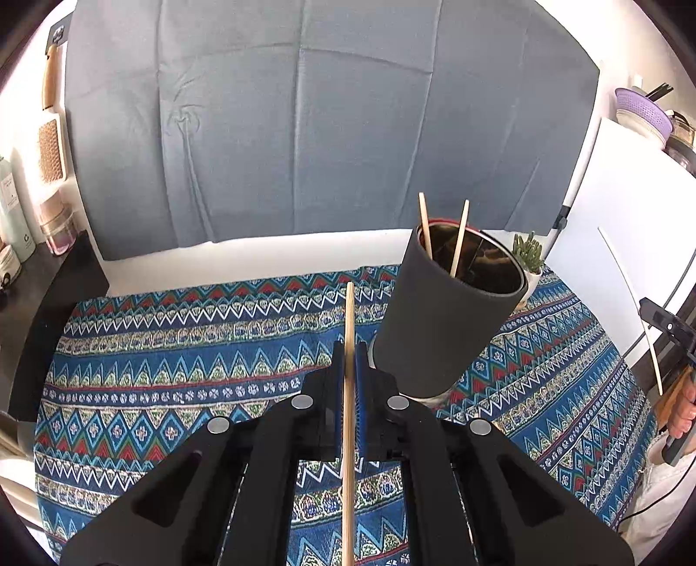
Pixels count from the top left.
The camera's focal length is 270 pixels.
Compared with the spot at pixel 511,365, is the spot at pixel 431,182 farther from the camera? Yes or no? Yes
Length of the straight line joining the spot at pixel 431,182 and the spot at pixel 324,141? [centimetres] 21.7 centimeters
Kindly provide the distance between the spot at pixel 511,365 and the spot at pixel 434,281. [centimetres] 25.1 centimeters
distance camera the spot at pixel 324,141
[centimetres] 35.8 centimeters
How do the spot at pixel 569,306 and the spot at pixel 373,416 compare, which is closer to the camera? The spot at pixel 373,416
